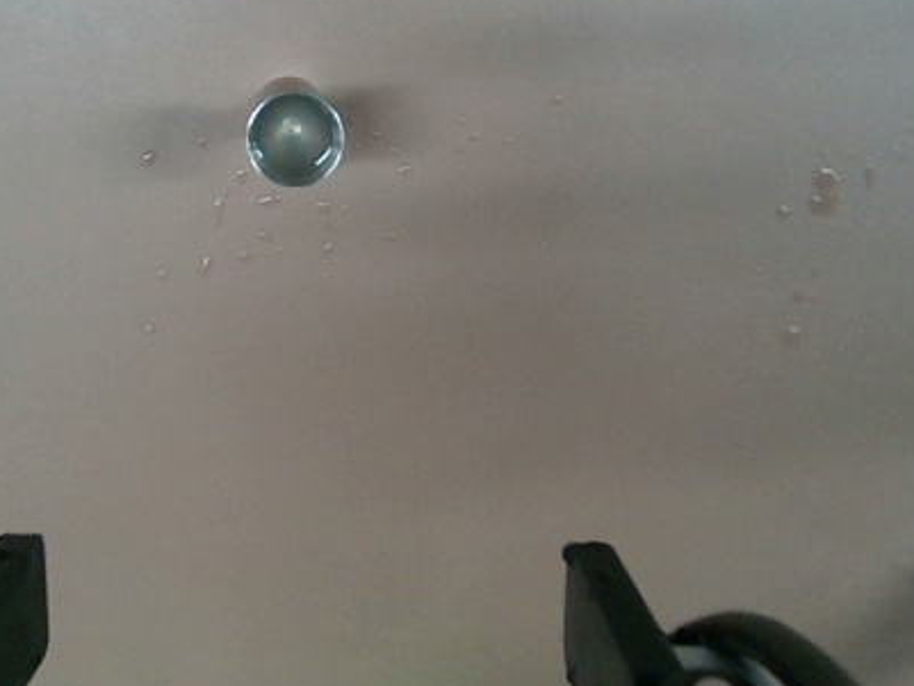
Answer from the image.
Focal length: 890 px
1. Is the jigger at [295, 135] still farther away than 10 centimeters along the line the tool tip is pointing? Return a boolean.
true
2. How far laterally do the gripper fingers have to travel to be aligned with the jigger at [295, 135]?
left 2.4 centimeters
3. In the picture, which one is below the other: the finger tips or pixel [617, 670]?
pixel [617, 670]
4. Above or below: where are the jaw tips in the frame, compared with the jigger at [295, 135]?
below
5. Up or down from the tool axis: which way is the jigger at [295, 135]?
up
